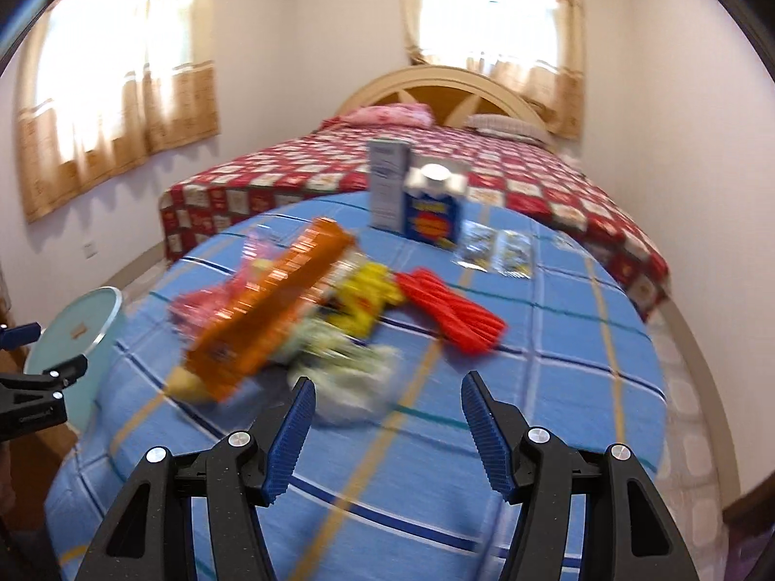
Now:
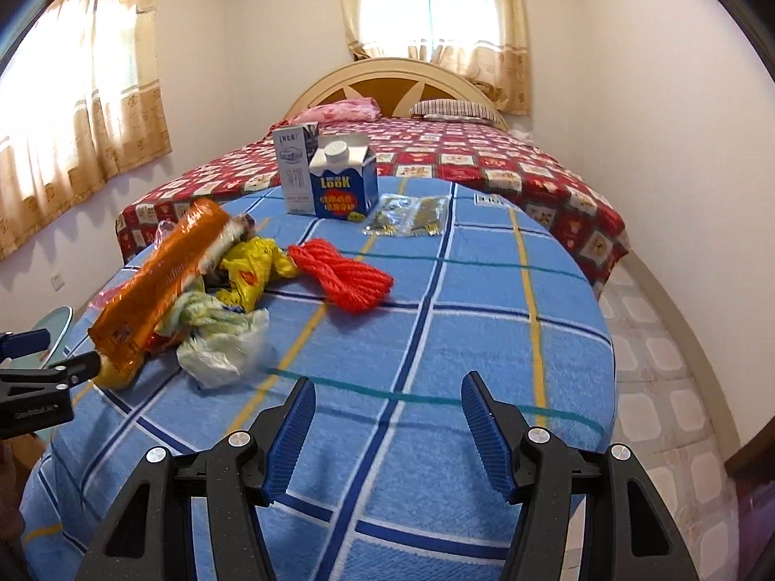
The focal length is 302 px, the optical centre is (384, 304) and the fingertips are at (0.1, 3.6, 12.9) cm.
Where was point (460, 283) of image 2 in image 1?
[555, 333]
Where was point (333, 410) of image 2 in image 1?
[464, 451]
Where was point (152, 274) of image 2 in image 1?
[267, 293]
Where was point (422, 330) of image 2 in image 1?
[529, 376]
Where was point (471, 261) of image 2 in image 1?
[561, 310]
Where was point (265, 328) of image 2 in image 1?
[396, 366]
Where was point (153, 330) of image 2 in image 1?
[263, 355]
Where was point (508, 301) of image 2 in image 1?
[594, 355]
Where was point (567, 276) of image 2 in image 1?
[637, 333]
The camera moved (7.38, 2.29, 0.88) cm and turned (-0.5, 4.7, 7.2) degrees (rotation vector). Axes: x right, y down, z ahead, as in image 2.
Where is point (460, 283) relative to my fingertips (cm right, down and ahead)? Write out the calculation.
Same point in image 1: (555, 333)
Lens distortion: too large to triangulate
Depth by eye ≈ 24.6 cm
Right of the camera ≈ 6.4 cm
Down from the camera ≈ -1.7 cm
From the fingertips = (right, down, depth) − fingertips = (6.4, -1.7, 24.6) − (0.1, 3.6, 12.9) = (6.3, -5.3, 11.7) cm
Between the fingers? no
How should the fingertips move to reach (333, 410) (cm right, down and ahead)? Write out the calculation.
Same point in image 1: (464, 451)
Lens distortion: too large to triangulate
Depth by eye ≈ 15.8 cm
Right of the camera ≈ -2.9 cm
Down from the camera ≈ 5.9 cm
From the fingertips = (right, down, depth) − fingertips = (-2.9, 5.9, 15.8) − (0.1, 3.6, 12.9) = (-3.0, 2.3, 2.9) cm
Between the fingers? no
